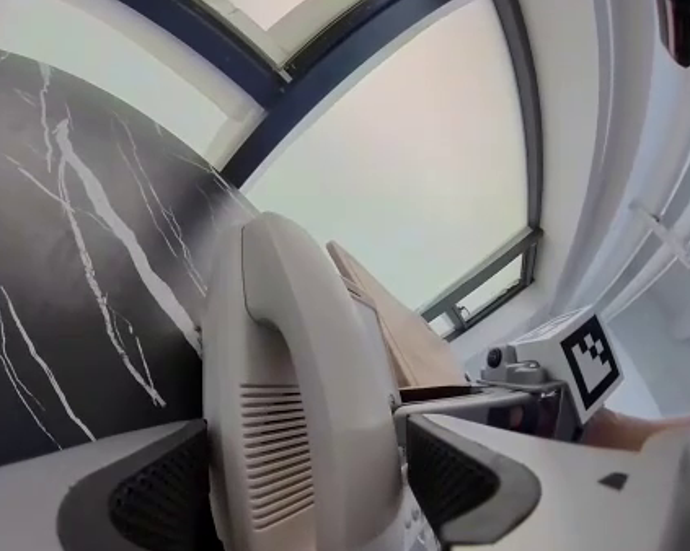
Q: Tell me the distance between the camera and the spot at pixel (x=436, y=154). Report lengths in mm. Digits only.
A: 946
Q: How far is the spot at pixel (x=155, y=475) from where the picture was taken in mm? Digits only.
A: 38
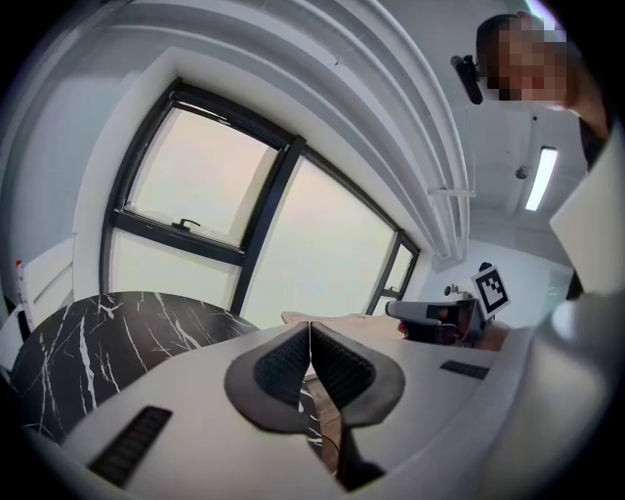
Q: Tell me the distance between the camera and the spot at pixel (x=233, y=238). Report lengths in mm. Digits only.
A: 878
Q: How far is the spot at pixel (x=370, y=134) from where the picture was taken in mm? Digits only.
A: 823
